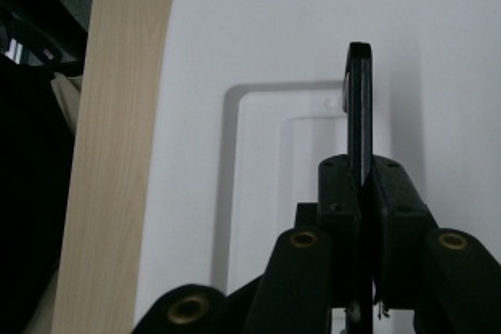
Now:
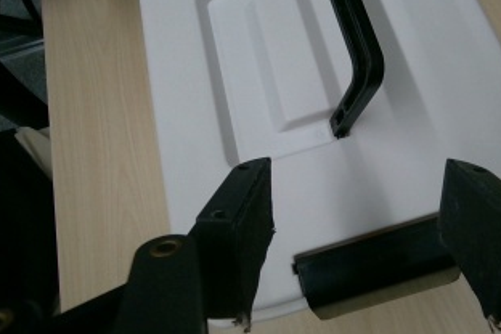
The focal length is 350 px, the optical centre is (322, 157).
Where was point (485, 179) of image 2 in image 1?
on the gripper
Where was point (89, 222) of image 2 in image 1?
[92, 215]
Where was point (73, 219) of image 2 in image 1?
[78, 206]
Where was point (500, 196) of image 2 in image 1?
on the gripper
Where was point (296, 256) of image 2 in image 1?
out of view
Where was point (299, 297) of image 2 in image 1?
out of view
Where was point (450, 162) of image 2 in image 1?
on the gripper
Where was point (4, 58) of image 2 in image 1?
out of view
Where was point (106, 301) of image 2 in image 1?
on the gripper
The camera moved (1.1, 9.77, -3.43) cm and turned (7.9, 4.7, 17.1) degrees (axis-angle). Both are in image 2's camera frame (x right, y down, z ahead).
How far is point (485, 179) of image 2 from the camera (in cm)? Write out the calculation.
In image 1: it moves with the camera, so can't triangulate
Estimated depth ≈ 8.6 cm
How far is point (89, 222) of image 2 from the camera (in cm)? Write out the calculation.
In image 1: (92, 215)
Lens distortion: small
Without the rotation = (92, 215) rotated by (-7.9, -4.7, -17.1) degrees = (75, 349)
Parallax in y = 349 - 222 = 127 px
Pixels from centre = 349 - 157 = 192 px
Depth = (focal length × move down - pixels from centre × move ahead) / parallax = (350 × 9.77 - 192 × (-3.43)) / 127 = (3419.5 - (-658.56)) / 127 = 4078.06 / 127 = 32.1 cm
